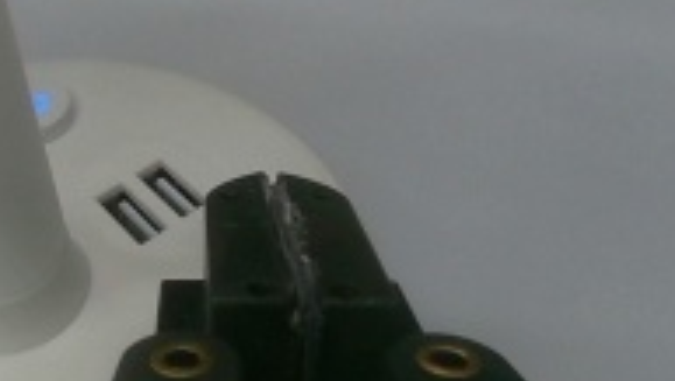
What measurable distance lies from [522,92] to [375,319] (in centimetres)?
13.9

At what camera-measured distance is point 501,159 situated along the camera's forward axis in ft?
0.610

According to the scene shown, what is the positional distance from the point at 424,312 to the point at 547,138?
0.200 feet

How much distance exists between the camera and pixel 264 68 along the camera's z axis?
0.200 m

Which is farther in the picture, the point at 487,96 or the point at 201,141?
the point at 487,96

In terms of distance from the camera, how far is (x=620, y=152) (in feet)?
0.625

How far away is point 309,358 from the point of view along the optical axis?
75 mm

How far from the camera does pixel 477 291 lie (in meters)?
0.160

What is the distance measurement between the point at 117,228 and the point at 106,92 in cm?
3.6

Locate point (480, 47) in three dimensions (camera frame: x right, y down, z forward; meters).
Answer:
(0.037, -0.038, 0.213)

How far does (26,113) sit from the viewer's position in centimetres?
8.5

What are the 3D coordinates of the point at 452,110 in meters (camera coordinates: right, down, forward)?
(0.027, -0.020, 0.195)

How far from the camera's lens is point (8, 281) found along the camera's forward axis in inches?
3.82

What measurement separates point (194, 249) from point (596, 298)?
85 mm

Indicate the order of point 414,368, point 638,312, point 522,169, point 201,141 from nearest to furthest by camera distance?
1. point 414,368
2. point 201,141
3. point 638,312
4. point 522,169

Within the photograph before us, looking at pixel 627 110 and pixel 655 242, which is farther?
pixel 627 110

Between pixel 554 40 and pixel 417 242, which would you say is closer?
pixel 417 242

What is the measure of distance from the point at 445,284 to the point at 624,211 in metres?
0.046

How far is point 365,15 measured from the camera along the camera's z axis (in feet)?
0.719

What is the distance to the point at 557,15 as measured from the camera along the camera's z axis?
226 mm

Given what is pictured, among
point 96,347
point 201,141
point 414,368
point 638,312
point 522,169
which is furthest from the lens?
point 522,169

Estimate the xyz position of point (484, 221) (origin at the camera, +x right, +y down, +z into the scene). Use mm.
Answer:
(31, 7, 172)

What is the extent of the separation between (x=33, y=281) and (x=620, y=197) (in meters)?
0.131
